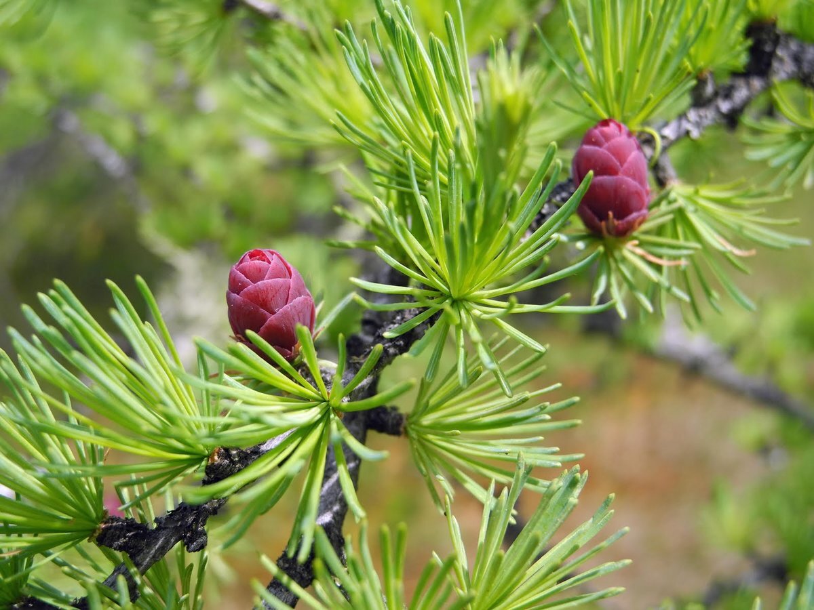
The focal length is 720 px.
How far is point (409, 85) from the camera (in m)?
0.070
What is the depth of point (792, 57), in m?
0.111
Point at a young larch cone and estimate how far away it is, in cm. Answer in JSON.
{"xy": [612, 179], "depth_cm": 8.1}
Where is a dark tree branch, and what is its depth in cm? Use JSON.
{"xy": [357, 428], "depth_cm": 8.3}
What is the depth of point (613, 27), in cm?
8.2
